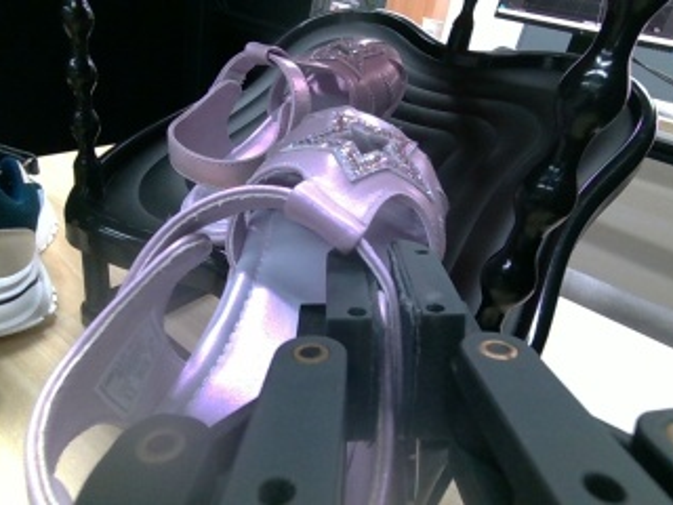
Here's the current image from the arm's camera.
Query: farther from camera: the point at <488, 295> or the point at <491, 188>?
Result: The point at <491, 188>
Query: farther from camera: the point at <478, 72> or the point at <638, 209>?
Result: The point at <638, 209>
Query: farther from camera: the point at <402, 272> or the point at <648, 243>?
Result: The point at <648, 243>
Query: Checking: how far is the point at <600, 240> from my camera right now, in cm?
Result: 141.1 cm
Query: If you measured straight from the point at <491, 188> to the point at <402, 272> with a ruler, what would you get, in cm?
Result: 19.2 cm
